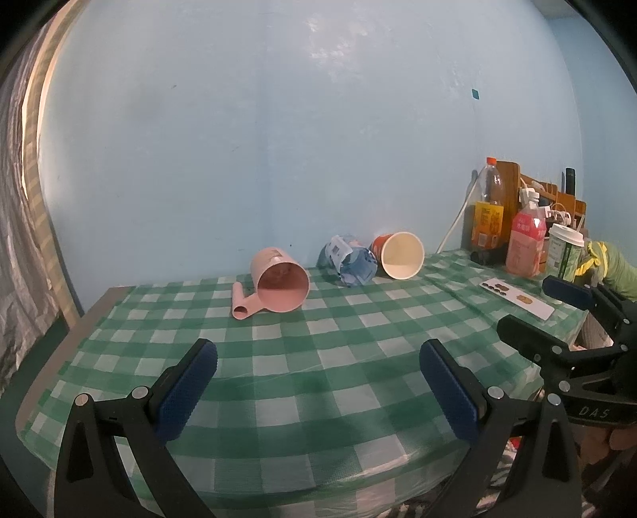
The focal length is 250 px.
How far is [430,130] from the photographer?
1.549 feet

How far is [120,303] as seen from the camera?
1.054 ft

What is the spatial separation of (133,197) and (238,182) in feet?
0.702

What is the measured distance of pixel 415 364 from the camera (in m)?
0.228

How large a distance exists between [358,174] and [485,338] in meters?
0.376

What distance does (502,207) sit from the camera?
49.2 cm

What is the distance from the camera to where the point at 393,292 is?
38.9 centimetres

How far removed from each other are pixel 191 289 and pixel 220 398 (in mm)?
262

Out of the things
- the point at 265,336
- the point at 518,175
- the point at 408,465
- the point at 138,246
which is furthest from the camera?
the point at 518,175

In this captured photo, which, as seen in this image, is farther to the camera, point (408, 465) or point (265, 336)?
point (265, 336)

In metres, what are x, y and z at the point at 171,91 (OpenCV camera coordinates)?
(-0.272, -0.328, 0.309)

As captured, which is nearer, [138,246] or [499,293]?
[499,293]

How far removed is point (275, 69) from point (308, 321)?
1.487 ft

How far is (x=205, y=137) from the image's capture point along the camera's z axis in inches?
14.38

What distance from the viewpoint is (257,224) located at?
0.447 m

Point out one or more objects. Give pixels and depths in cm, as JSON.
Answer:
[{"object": "green checked tablecloth", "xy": [319, 347], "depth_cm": 26.4}, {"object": "blue patterned cup", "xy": [350, 261], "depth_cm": 39.3}, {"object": "pink handled cup", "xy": [281, 285], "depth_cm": 37.4}]

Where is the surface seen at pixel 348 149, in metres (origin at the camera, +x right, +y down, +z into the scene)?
(0.064, -0.233, 0.444)

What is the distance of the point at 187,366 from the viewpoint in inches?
3.16
